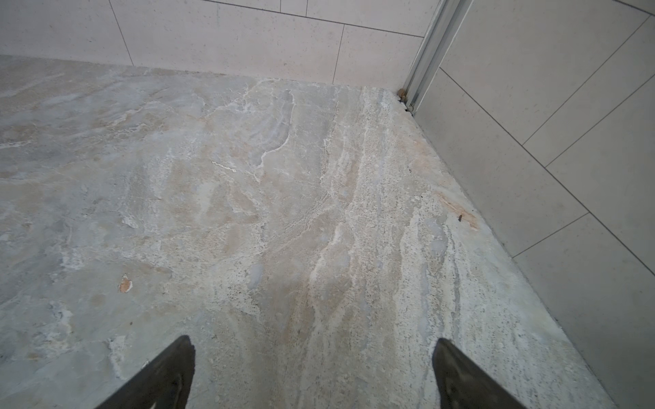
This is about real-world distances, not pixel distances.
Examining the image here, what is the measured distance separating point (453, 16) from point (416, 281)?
396 mm

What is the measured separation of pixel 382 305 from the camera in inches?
7.22

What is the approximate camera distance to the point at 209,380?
13.6cm

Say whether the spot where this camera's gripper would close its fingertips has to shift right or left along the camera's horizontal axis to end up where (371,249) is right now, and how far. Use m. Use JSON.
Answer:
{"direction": "right", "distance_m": 0.046}

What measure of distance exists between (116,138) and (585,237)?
477 millimetres

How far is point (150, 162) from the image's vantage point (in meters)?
0.228

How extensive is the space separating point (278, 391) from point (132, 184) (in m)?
0.204

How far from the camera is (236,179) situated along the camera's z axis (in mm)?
234

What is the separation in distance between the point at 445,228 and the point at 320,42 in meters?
0.321

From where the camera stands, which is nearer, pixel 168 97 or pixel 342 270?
pixel 342 270

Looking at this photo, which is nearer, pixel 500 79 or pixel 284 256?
pixel 284 256

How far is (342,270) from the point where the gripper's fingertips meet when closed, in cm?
10.1

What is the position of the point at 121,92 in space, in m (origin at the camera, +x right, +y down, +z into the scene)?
(-0.251, -0.137, 0.288)

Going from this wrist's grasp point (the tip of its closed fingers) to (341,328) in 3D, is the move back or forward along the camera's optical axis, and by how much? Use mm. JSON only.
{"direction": "forward", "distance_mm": 73}

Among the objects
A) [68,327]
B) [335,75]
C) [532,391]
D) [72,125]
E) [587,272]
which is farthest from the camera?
[335,75]

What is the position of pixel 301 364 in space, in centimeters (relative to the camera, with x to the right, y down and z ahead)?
(-1.3, 9.5, 15.0)

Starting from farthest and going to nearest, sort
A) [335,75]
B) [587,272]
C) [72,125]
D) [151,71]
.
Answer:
[335,75]
[151,71]
[72,125]
[587,272]

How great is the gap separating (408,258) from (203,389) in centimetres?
17.9

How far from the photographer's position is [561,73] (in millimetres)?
236

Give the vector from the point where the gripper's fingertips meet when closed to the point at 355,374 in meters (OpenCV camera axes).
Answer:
(0.022, 0.052, 0.058)

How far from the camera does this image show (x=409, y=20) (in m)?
0.377

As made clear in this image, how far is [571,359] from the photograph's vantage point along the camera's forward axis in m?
0.190

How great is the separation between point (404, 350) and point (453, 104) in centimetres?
34.7

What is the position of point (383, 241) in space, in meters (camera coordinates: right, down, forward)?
(0.060, 0.029, 0.221)

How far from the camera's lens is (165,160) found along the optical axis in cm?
23.4

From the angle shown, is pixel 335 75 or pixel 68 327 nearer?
pixel 68 327

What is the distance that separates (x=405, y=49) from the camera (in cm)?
40.5
